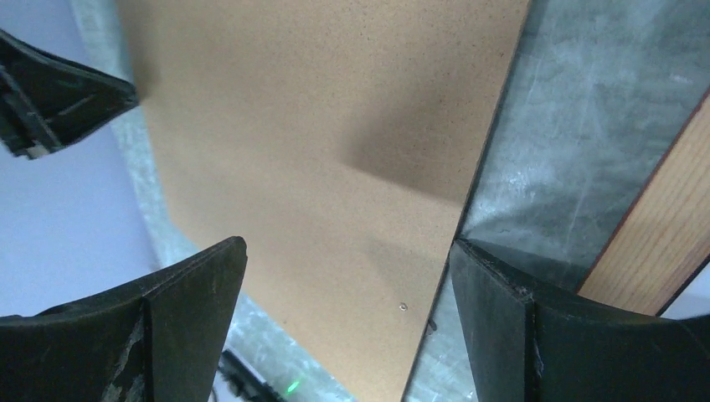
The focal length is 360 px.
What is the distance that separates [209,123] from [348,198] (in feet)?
0.423

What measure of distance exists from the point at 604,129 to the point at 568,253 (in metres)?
0.044

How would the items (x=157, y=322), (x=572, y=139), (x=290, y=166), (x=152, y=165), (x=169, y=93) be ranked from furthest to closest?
(x=152, y=165) → (x=169, y=93) → (x=290, y=166) → (x=572, y=139) → (x=157, y=322)

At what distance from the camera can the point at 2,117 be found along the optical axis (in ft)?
0.775

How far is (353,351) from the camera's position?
9.61 inches

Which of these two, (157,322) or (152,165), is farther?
(152,165)

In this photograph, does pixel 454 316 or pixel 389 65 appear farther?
pixel 454 316

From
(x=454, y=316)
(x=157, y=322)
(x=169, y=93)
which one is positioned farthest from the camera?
(x=169, y=93)

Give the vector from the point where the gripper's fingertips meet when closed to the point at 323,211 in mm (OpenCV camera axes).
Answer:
(-16, -12, 56)

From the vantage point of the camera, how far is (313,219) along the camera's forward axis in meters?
0.214

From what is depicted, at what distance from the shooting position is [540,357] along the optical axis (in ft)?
0.241

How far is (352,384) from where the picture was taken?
0.264 m

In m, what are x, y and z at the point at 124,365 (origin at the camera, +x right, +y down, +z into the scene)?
(-0.048, 0.033, 0.072)

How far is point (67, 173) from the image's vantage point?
421 millimetres

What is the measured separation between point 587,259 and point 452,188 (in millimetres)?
52

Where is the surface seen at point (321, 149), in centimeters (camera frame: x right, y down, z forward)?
(-2.1, -2.6, 18.7)

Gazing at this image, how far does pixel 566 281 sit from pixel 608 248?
2.0cm

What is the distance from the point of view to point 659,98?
0.302 ft

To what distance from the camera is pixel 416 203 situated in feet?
0.519

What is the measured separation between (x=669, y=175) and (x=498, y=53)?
0.191ft

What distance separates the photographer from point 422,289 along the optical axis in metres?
0.178

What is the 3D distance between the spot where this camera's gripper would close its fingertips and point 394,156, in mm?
43

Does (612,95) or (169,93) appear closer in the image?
(612,95)

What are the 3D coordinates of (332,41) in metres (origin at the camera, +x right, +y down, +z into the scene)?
(-0.012, -0.068, 0.155)

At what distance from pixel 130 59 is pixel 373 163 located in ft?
0.875

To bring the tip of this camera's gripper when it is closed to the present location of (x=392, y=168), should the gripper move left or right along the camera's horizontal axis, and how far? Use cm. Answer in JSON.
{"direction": "right", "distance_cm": 1.9}

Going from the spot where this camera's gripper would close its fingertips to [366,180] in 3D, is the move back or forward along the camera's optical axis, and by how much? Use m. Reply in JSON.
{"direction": "forward", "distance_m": 0.024}
